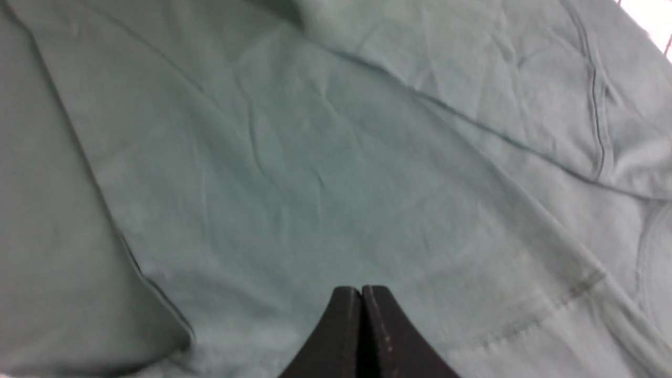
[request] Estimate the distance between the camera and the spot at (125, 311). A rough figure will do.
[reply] 0.25 m.
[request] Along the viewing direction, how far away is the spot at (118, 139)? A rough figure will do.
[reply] 0.28 m.
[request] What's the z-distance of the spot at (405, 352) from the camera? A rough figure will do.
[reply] 0.08 m.
